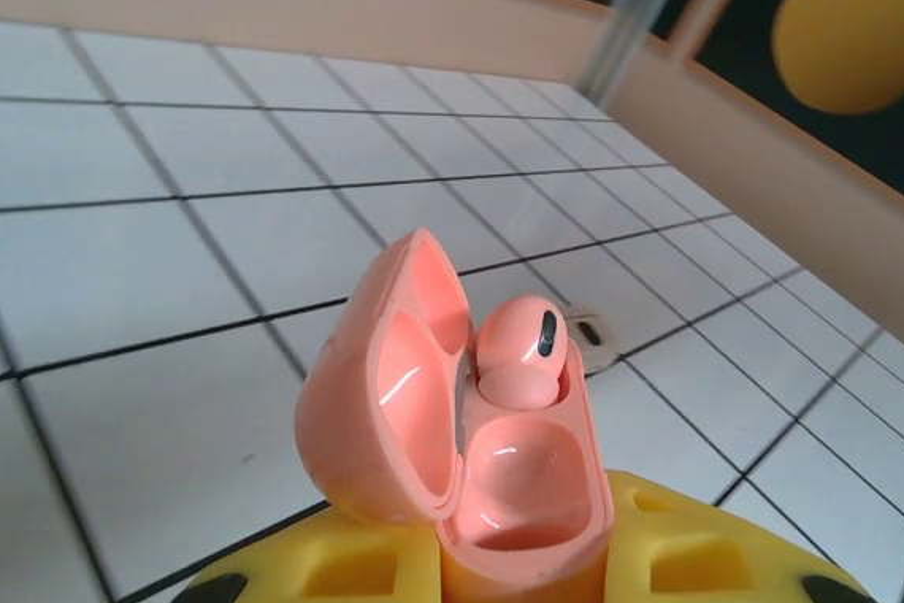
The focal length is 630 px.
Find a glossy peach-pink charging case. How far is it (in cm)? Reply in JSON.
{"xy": [517, 506], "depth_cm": 7.7}
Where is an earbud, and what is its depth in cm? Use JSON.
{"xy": [522, 343], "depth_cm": 9.6}
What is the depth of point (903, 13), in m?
0.66
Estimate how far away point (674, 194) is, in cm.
70.5
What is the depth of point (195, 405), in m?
0.26
